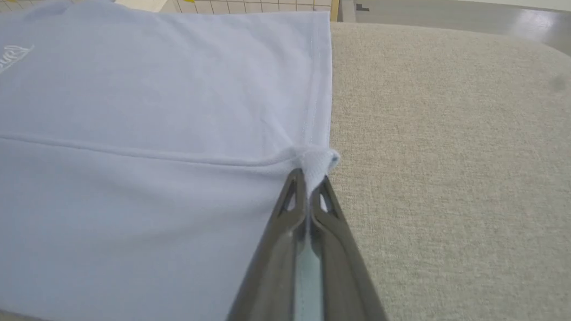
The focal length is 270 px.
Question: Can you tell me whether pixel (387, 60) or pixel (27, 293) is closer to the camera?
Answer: pixel (27, 293)

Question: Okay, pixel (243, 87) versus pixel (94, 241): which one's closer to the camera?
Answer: pixel (94, 241)

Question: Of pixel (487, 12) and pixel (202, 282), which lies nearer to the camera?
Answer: pixel (202, 282)

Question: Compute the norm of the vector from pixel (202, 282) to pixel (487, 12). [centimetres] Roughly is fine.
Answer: roughly 116cm

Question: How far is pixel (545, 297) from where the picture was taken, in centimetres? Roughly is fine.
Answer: roughly 14cm

